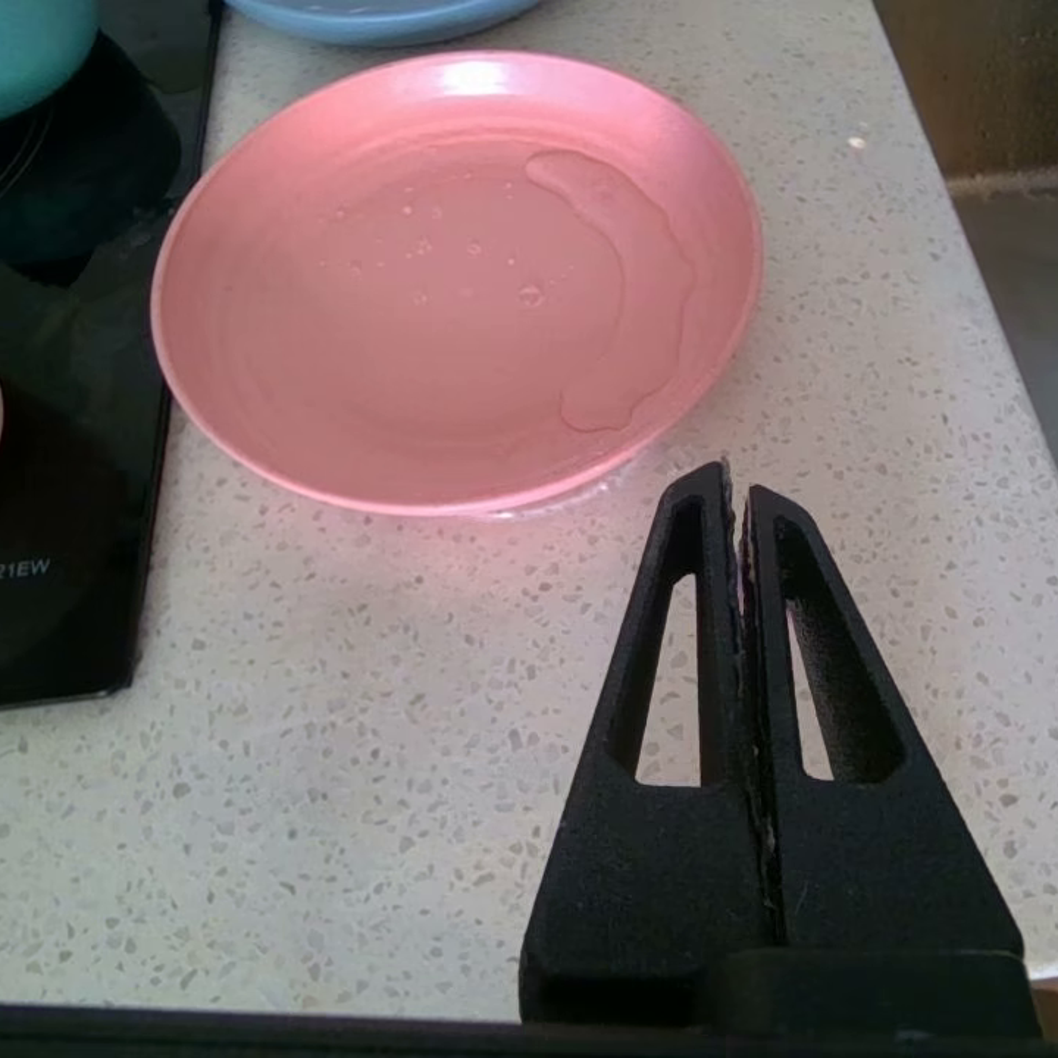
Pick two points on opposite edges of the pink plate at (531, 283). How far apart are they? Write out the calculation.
Physical size: about 20.2 cm
Edge pixels: (155, 283), (758, 283)
Size in the image = 758 - 155 = 603 px
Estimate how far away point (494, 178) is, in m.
0.377
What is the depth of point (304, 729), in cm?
27.6
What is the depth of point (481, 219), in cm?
36.9
